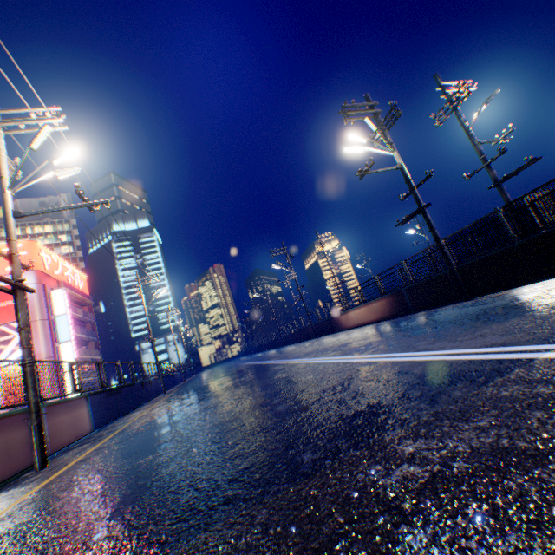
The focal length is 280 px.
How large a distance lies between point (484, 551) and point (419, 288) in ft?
44.5

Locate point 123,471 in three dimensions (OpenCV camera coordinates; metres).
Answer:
(-1.91, 2.40, 3.44)

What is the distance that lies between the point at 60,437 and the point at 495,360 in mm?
10164

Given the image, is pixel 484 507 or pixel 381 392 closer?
pixel 484 507

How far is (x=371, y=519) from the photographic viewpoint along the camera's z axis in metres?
1.25

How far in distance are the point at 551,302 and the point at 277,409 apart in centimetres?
494

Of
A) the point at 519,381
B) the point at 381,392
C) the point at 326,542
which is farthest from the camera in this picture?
the point at 381,392

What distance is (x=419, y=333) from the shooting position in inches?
252

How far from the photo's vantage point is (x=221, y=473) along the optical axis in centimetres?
234

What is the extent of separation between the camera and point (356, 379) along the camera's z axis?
4.02 meters

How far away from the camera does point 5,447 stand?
226 inches

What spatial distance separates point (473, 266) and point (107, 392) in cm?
1545

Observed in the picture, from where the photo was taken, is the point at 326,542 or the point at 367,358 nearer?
the point at 326,542

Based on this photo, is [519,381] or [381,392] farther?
[381,392]

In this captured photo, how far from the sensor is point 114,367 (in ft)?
258

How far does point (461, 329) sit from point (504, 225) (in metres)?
6.28

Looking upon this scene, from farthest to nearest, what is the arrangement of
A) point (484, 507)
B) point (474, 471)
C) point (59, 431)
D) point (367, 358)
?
1. point (59, 431)
2. point (367, 358)
3. point (474, 471)
4. point (484, 507)

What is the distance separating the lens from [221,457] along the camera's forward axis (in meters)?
2.72

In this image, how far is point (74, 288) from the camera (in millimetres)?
41062

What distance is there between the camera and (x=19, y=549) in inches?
87.3

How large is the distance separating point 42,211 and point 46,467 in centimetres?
603

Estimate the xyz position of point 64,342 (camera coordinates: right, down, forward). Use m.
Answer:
(-25.63, 7.88, 33.41)

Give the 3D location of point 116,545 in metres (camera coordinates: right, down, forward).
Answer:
(-1.02, 1.71, 1.77)
